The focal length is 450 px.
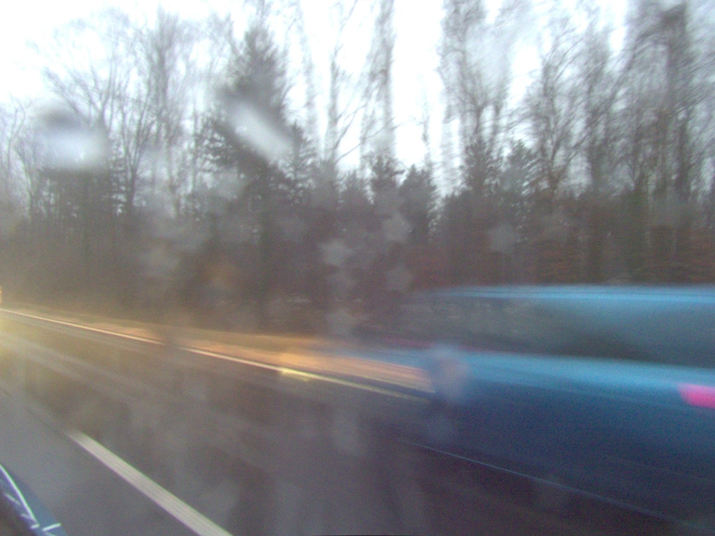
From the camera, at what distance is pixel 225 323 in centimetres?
1889

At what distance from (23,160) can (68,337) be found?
62.9 m

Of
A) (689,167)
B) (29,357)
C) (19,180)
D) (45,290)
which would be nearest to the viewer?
(29,357)

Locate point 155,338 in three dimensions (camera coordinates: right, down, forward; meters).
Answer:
(-5.43, 1.84, 12.19)

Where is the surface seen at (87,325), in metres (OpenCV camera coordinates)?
(-9.61, 2.00, 16.17)

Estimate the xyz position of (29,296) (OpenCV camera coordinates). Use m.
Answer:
(-28.22, 2.38, 39.27)

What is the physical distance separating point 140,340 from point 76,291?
114ft

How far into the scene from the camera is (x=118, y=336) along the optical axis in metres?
12.4

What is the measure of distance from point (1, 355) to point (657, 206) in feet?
54.0

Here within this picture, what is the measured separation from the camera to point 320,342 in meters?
15.8

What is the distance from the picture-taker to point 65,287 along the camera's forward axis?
39.8 metres

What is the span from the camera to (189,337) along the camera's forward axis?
12.5 m

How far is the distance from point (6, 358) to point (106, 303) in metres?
29.8

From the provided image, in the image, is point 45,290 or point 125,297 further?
point 45,290

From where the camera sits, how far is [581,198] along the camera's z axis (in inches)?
481

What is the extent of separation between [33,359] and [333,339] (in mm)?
8270

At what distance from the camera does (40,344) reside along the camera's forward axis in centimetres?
1062

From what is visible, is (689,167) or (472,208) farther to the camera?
(689,167)

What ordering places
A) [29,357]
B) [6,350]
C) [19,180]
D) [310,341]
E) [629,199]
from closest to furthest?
[29,357] → [6,350] → [310,341] → [629,199] → [19,180]

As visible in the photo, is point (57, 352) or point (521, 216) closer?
point (57, 352)

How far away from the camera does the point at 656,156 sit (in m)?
12.7

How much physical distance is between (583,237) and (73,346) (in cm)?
1470

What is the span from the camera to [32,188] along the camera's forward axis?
6282 centimetres
